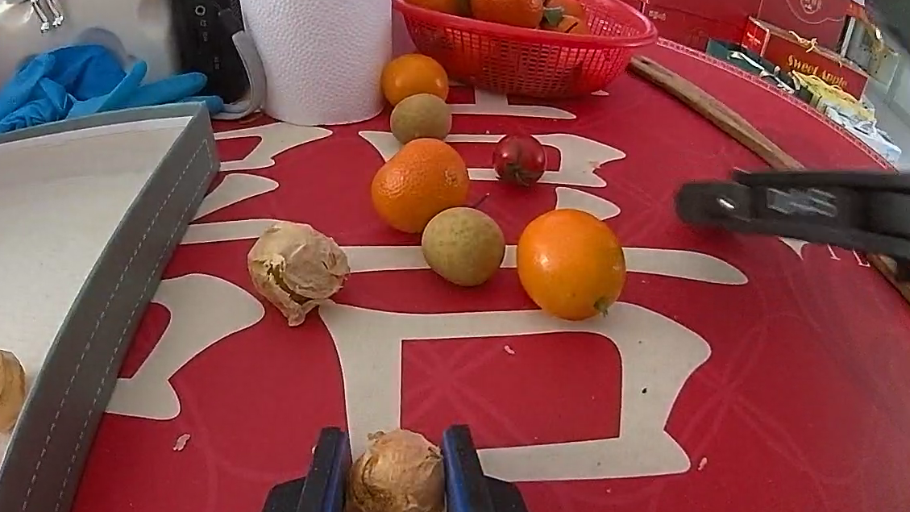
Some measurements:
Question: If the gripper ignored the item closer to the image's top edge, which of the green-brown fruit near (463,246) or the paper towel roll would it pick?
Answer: The green-brown fruit

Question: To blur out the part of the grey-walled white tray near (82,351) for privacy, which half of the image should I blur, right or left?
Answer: Left

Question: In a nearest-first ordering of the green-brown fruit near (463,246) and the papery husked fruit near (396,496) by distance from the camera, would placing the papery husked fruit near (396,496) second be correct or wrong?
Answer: Wrong

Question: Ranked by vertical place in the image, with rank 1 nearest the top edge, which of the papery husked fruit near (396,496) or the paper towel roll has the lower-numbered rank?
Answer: The paper towel roll

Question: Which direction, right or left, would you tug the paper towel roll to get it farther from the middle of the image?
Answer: Left

